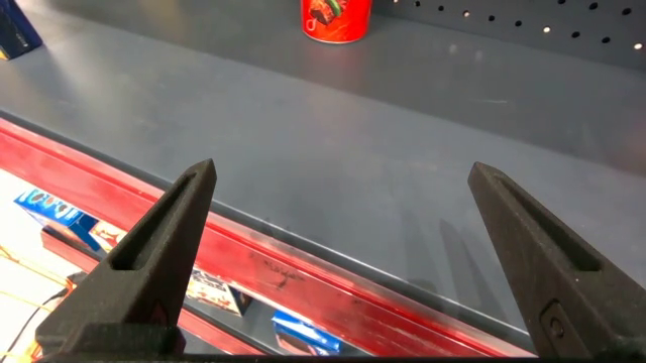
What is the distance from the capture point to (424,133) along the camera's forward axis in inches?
10.02

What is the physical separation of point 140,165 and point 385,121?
18.6cm

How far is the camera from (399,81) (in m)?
0.304

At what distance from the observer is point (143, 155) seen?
240 mm

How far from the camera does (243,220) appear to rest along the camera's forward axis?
208 mm

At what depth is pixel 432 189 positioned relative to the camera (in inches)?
8.65

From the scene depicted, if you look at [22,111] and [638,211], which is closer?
[638,211]

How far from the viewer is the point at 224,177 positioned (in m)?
0.226

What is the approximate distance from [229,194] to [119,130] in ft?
0.382

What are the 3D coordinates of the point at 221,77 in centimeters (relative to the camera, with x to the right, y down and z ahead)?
(-9.5, -9.8, 30.9)

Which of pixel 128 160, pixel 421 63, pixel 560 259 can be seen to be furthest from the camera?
pixel 421 63

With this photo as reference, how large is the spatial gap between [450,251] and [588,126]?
7.15 inches

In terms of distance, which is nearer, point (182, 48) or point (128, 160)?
point (128, 160)

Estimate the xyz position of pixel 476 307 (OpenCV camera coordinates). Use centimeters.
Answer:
(8.0, 6.5, 16.9)

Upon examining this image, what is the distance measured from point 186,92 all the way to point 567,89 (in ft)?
1.151

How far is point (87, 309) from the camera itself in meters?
0.063

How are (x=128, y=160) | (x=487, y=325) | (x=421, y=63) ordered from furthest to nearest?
(x=421, y=63)
(x=128, y=160)
(x=487, y=325)

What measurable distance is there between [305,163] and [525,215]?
0.160 metres

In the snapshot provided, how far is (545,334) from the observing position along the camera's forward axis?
7.9cm

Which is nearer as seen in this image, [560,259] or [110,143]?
[560,259]

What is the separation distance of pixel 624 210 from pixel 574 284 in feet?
0.646

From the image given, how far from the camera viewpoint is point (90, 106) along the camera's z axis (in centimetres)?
27.7

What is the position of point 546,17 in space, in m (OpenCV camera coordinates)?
(0.248, -0.181, 0.361)
